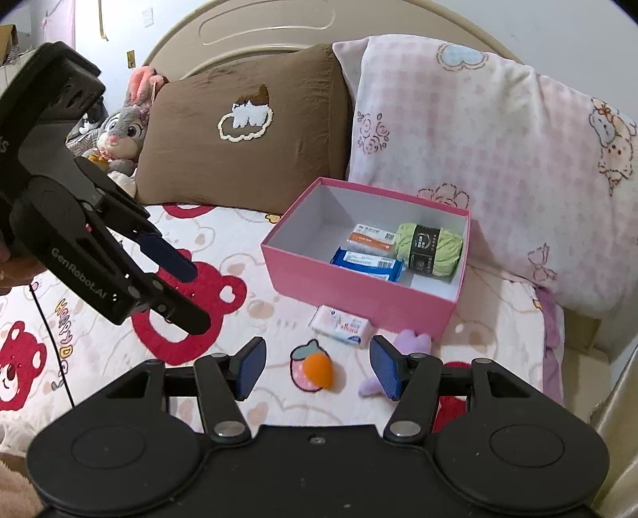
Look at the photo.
camera range to the white packet at pixel 343,325 - 41.3 cm
lens-to-pink box at pixel 359,295 distance - 38.7 cm
the bedspread at pixel 66,323 depth from viewpoint - 45.3 cm
viewer distance to the surface at 164,113 - 62.5 cm
